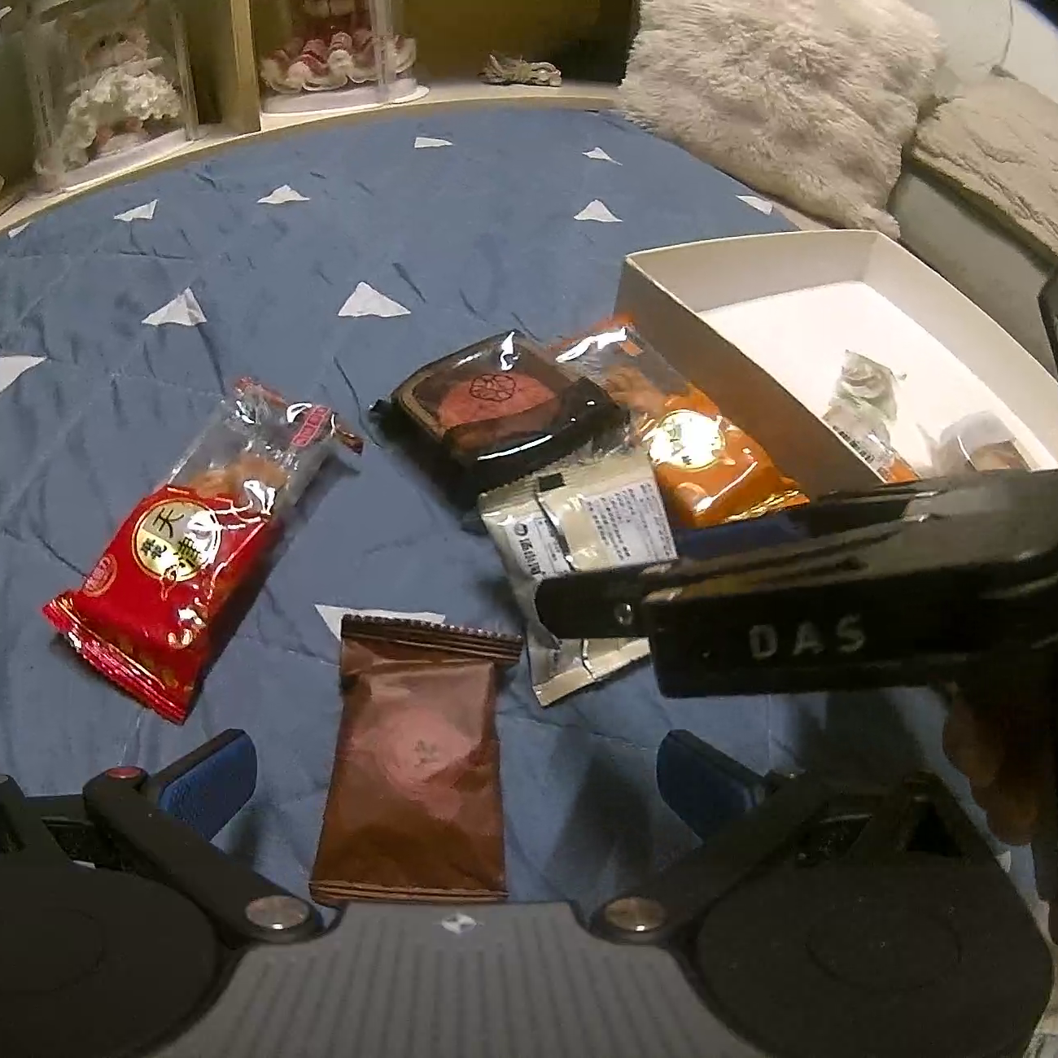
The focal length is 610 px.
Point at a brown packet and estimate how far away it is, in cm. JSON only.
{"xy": [418, 774], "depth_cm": 16.4}
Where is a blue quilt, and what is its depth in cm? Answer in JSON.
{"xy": [52, 456], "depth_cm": 22.0}
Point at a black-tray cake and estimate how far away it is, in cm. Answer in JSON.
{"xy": [508, 416], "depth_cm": 22.5}
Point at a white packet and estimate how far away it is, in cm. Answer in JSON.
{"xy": [581, 513], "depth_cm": 19.4}
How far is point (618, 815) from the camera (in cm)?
17.2
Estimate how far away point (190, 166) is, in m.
0.38
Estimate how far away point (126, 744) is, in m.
0.17
